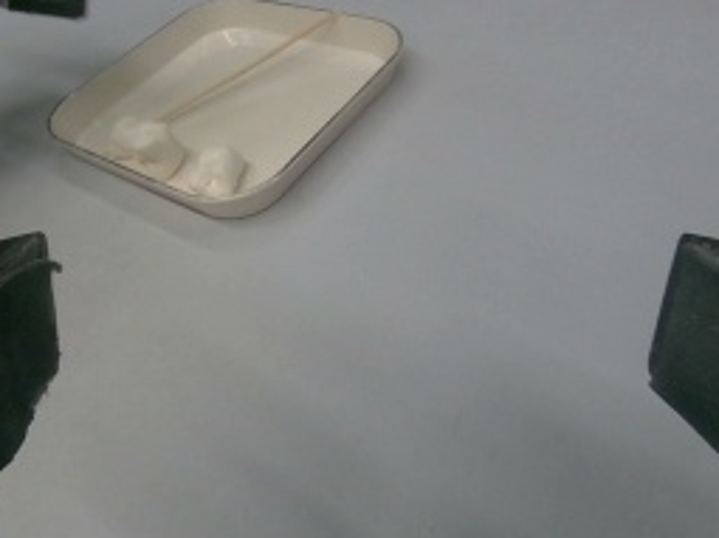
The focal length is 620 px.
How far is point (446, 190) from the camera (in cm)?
25.4
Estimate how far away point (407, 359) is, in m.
0.20
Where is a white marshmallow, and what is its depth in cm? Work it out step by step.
Pixel: (218, 167)
Edge pixels: (206, 194), (226, 147)
Size in pixels = sqrt((226 - 206)**2 + (194 - 147)**2) = 51 px
Actual size ~ 2.4 cm
Depth = focal length * actual size / size in pixels = 620 * 2.4 / 51 = 29.2 cm
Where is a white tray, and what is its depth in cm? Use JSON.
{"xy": [280, 114], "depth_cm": 31.3}
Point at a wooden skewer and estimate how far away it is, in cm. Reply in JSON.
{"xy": [300, 35], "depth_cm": 35.7}
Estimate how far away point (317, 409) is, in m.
0.20
